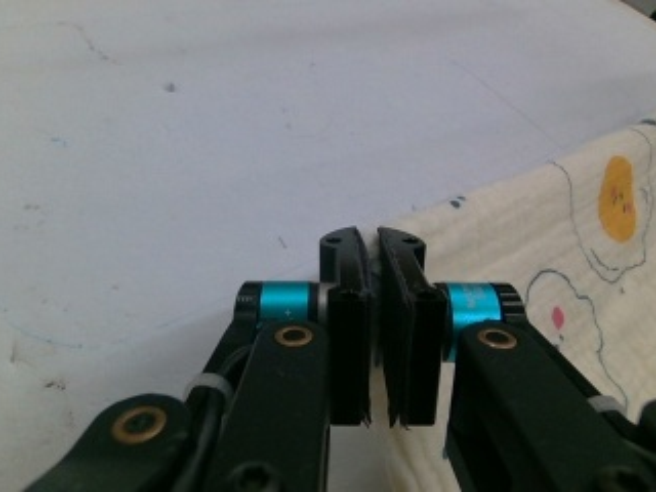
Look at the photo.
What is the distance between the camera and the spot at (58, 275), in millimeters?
139 mm.
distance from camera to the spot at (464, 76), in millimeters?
292 mm.
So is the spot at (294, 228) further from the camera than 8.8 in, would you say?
No.
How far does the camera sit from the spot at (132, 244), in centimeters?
15 cm.
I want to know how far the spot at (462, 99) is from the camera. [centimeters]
27 cm.
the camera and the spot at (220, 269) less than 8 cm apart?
No.
